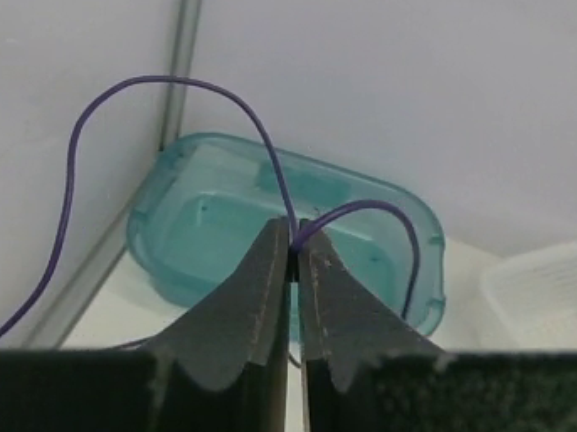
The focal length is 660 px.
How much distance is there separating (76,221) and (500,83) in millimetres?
539

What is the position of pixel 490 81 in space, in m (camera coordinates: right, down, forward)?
(0.242, -0.163, 0.783)

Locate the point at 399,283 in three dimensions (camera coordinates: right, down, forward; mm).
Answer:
(139, 89, 860)

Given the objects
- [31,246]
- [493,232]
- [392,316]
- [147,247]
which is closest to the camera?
[392,316]

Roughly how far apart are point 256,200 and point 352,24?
27.7 centimetres

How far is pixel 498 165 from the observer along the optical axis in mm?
858

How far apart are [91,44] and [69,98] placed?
0.187ft

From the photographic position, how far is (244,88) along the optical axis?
2.928 ft

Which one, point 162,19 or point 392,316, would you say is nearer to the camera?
point 392,316

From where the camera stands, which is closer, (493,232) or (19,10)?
(19,10)

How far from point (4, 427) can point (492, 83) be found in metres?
0.815

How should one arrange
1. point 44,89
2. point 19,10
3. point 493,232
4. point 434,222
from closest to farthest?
point 19,10
point 44,89
point 434,222
point 493,232

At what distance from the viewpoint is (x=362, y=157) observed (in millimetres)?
914

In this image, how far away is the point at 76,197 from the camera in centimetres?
74.8

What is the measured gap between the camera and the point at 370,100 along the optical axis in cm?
84.8

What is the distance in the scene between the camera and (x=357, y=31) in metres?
0.788

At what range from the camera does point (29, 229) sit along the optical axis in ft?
2.170

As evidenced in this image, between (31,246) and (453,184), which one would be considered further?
(453,184)

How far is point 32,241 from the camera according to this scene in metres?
0.682

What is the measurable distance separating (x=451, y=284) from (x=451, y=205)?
113 mm

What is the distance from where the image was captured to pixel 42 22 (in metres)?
0.519

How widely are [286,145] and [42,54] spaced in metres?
0.447

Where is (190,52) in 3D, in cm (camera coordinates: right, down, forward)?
(-14.1, -22.2, 87.5)
